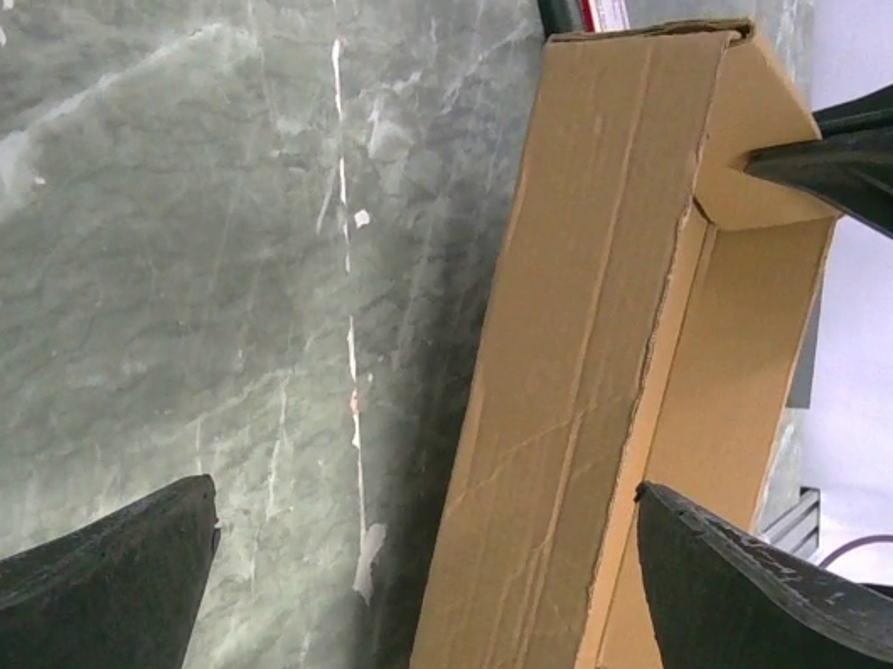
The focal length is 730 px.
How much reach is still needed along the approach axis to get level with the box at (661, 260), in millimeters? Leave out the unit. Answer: 78
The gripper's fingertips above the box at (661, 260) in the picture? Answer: no
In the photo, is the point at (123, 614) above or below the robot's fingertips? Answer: below
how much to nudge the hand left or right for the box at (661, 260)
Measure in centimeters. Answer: right: 6.3
